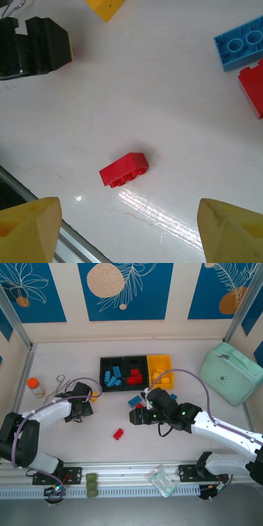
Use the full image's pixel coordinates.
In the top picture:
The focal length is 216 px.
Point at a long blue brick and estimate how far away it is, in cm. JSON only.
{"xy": [257, 37], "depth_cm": 19.5}
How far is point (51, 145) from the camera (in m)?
0.344
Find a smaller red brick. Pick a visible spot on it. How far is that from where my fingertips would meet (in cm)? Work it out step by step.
Where the fingertips would meet: at (129, 208), depth ~ 9.4 cm
Smaller red brick: at (124, 169), depth ~ 23.6 cm
Forward = object depth - fingertip depth = 23.6 - 9.4 = 14.2 cm
Right of the fingertips ~ -0.4 cm
Down from the fingertips ~ 0.8 cm
Total distance = sqrt(forward**2 + right**2 + down**2) = sqrt(14.2**2 + (-0.4)**2 + 0.8**2) = 14.2 cm
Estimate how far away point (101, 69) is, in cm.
30.9
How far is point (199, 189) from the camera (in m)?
0.224
